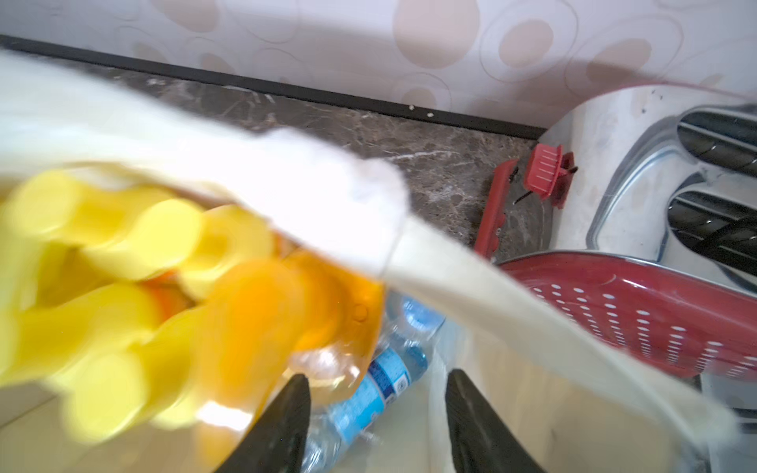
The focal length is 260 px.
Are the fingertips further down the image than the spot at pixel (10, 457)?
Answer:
no
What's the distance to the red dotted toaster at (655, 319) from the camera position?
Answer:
18.1 centimetres
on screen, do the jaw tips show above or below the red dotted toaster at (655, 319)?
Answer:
below
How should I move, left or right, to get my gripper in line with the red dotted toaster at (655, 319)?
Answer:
right
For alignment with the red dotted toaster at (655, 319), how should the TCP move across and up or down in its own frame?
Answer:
right 19.0 centimetres / down 4.2 centimetres
